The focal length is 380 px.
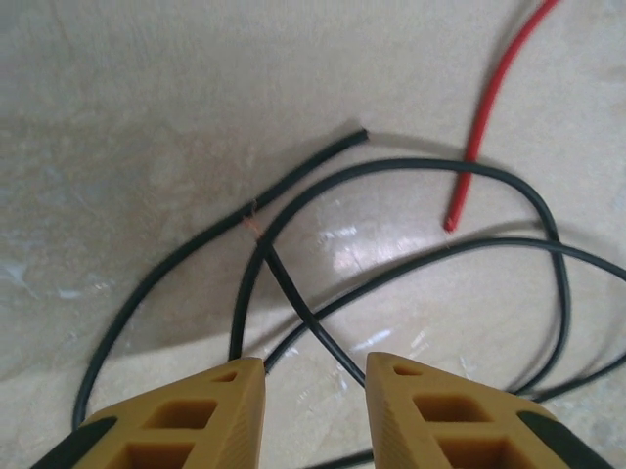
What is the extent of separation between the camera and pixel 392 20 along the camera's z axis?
0.294 ft

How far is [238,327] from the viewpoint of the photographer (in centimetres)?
10.8

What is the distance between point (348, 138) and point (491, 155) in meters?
0.04

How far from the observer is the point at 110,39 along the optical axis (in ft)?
0.25

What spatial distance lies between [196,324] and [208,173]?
0.04 meters

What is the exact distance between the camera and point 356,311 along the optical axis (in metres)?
0.12

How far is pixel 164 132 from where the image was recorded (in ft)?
0.28

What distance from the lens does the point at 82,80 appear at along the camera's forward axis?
0.08 meters

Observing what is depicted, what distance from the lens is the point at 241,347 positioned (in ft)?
0.36

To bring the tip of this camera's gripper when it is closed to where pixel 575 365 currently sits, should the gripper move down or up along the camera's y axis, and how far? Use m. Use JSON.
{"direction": "down", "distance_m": 0.021}

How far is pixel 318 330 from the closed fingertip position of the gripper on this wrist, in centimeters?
2.0

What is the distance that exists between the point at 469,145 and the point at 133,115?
0.284ft

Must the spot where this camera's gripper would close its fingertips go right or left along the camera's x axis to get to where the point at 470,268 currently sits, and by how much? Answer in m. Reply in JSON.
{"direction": "right", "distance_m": 0.052}

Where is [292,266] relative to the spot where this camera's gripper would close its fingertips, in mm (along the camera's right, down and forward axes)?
(-5, -25, 12)

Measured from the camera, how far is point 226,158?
91mm

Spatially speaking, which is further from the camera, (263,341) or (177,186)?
(263,341)

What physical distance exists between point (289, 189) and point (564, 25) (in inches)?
3.41

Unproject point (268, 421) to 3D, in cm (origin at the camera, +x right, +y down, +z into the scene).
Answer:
(-1.3, 6.2, 12.4)

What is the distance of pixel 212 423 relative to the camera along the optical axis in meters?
0.06

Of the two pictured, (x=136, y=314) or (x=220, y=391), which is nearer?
(x=220, y=391)

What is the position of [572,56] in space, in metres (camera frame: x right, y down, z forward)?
(0.074, -0.049, 0.105)

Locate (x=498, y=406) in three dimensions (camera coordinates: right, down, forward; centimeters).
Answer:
(3.2, 3.0, 6.5)

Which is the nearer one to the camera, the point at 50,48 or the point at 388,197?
the point at 50,48

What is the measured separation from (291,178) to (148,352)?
6.2cm
